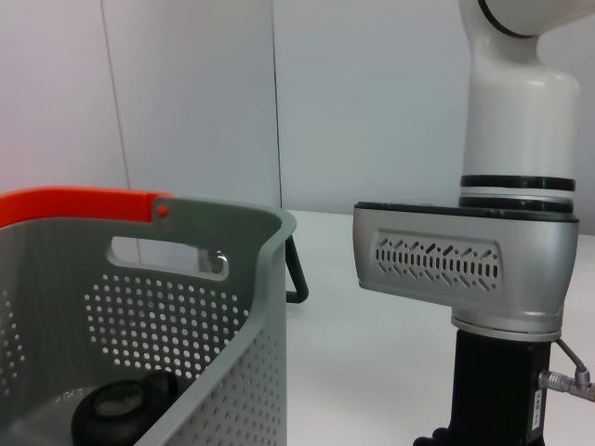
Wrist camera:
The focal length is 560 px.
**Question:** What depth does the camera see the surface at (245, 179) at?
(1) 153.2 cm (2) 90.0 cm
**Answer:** 2

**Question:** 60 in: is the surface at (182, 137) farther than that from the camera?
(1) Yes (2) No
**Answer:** 2

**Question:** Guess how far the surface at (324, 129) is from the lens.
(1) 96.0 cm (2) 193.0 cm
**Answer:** 1

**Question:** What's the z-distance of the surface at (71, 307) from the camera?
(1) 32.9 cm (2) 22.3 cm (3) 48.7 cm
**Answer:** 3

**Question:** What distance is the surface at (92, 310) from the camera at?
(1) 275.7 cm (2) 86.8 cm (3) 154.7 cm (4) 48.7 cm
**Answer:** 4

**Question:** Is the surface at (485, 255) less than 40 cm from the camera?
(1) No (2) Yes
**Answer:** 2

